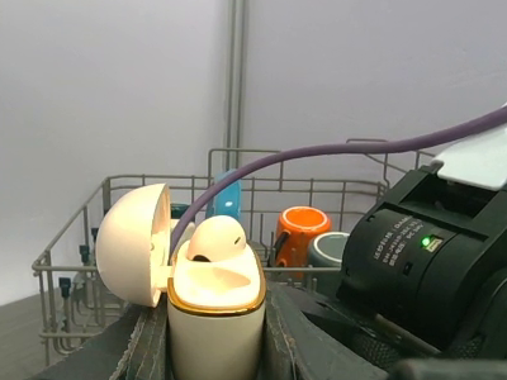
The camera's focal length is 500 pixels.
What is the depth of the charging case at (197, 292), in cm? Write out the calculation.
True span ≈ 5.1 cm
Edges: (126, 194), (255, 372)
Span in the image = √((255 - 126)² + (372 - 194)²) = 220 px
Depth = focal length × true span / span in the image = 500 × 5.1 / 220 = 11.6 cm
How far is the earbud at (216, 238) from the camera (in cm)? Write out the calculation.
True span ≈ 1.4 cm
Edges: (190, 238), (246, 238)
Span in the image = 246 - 190 = 56 px
Depth = focal length × true span / span in the image = 500 × 1.4 / 56 = 12.5 cm
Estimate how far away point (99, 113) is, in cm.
81.6
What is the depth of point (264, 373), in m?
0.118
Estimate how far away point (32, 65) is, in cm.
71.2
